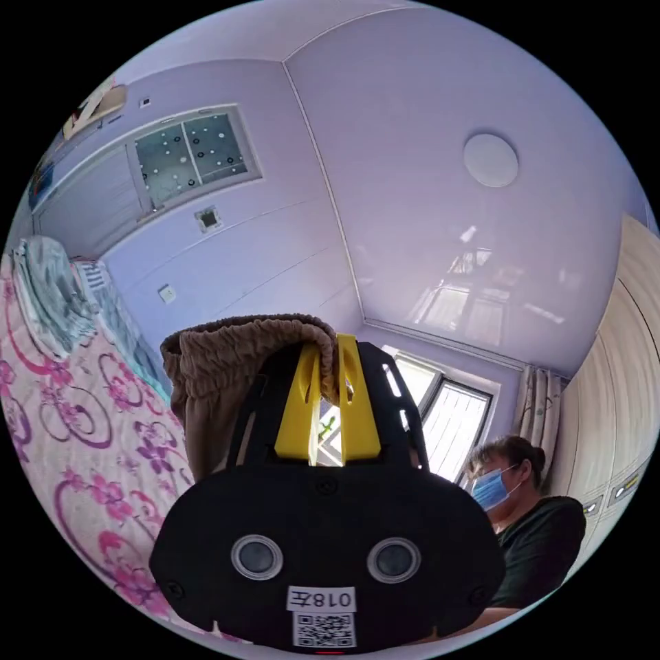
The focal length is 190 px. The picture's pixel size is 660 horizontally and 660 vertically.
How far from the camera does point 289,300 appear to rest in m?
2.46

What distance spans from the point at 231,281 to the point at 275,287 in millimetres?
558

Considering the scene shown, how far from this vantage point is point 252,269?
1.98m

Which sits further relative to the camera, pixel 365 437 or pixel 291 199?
pixel 291 199

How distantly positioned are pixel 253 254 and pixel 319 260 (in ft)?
3.23

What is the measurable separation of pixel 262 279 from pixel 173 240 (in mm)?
1068

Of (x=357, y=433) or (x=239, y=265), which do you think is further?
(x=239, y=265)

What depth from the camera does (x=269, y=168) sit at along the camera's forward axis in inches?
66.10

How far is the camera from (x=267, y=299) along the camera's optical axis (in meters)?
2.22

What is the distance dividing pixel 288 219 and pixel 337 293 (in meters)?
1.37

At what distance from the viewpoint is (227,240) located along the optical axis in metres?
1.68

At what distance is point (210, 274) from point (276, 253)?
0.82 m

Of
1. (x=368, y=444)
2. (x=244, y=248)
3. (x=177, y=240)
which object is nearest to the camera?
(x=368, y=444)

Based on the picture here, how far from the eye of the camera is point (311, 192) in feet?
7.16

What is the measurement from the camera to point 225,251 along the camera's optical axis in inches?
67.20

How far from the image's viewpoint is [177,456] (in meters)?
0.60

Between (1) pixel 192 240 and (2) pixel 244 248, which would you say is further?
(2) pixel 244 248

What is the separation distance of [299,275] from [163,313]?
166.7 cm

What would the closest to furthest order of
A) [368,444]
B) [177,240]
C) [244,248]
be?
[368,444]
[177,240]
[244,248]

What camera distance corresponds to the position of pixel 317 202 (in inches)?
90.30

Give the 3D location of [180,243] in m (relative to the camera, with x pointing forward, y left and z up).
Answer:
(1.358, 1.426, 0.866)

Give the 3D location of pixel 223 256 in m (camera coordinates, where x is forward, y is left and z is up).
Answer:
(1.712, 1.115, 0.814)

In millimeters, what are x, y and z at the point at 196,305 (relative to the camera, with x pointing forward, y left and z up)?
(1642, 1359, 303)
